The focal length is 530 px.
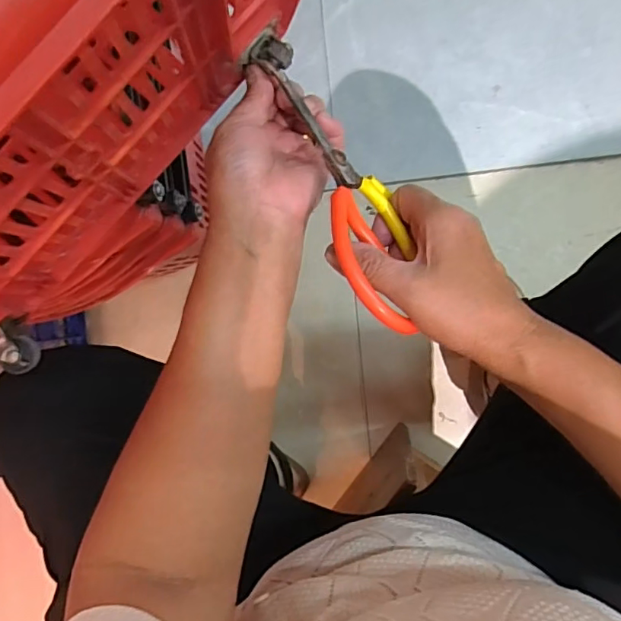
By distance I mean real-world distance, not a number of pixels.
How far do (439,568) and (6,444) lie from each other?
0.361 m

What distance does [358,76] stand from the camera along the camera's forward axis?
31.59 inches

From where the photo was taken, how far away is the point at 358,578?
1.081 feet

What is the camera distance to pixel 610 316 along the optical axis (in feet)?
1.122

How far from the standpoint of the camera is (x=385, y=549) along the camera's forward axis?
0.355m

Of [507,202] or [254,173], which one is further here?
[507,202]

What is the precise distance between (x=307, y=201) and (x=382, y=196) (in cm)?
5.1

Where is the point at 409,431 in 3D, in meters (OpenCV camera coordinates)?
(0.151, 0.185, 0.802)

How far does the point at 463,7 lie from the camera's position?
78.0 centimetres

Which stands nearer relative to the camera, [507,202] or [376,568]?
[376,568]

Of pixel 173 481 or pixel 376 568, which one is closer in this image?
pixel 173 481

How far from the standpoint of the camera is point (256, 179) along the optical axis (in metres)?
0.316

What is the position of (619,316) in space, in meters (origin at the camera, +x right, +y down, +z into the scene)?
(0.198, 0.004, 0.338)

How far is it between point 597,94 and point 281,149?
634 mm

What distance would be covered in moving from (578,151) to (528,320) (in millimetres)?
611

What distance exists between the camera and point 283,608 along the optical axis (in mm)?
334

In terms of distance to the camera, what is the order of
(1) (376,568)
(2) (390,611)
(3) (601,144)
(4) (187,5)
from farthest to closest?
(3) (601,144) > (1) (376,568) > (2) (390,611) > (4) (187,5)

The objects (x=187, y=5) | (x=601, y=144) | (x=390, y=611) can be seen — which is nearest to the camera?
(x=187, y=5)

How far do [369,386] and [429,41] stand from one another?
536 mm

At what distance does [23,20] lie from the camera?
183 mm

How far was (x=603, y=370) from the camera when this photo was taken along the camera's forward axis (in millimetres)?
285

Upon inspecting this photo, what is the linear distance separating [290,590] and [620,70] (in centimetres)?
81.9

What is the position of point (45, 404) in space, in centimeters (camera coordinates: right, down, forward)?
(-22.8, 8.1, 45.3)
